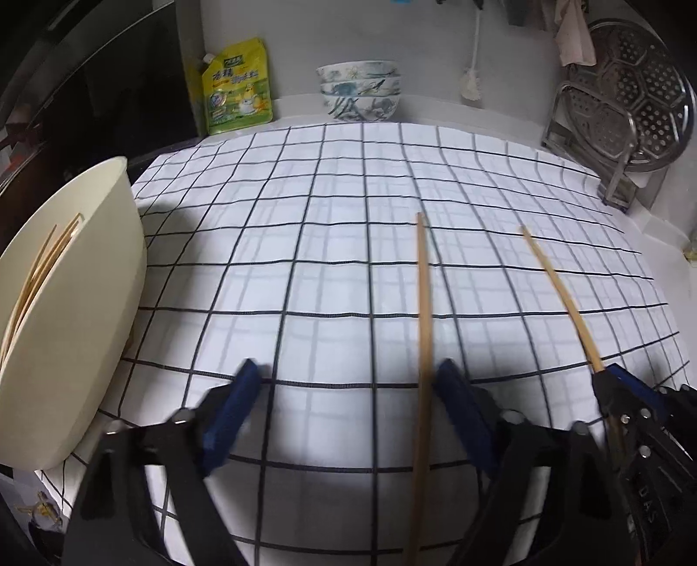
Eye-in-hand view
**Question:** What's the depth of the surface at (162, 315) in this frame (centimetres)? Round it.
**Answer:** I'd estimate 14 centimetres.

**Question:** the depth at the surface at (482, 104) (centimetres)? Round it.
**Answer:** Roughly 36 centimetres from the viewpoint.

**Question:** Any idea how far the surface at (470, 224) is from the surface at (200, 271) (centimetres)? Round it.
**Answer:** Roughly 20 centimetres in a straight line.

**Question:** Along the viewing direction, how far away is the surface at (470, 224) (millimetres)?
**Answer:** 190 millimetres.

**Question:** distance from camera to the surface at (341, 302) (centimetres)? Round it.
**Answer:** I'd estimate 15 centimetres.

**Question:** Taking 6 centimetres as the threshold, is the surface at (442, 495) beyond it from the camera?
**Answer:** yes

